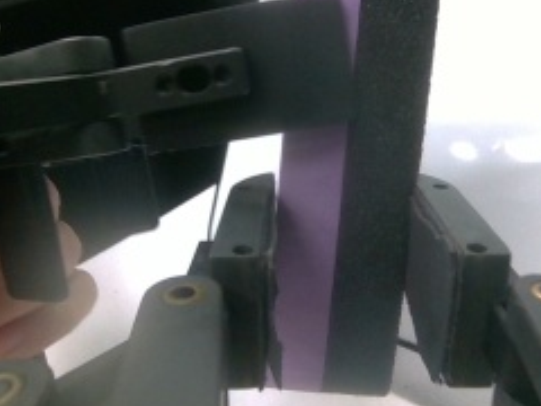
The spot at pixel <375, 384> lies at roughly 9.8 cm from the camera.
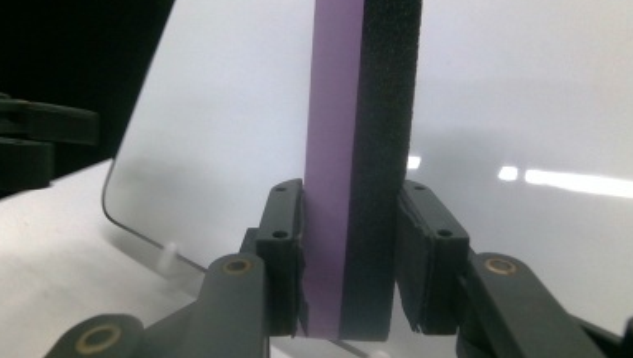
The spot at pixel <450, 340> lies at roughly 15.3 cm from the camera.
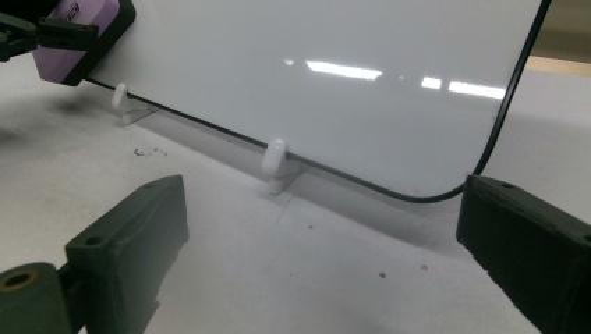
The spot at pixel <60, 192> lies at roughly 20.8 cm from the camera.
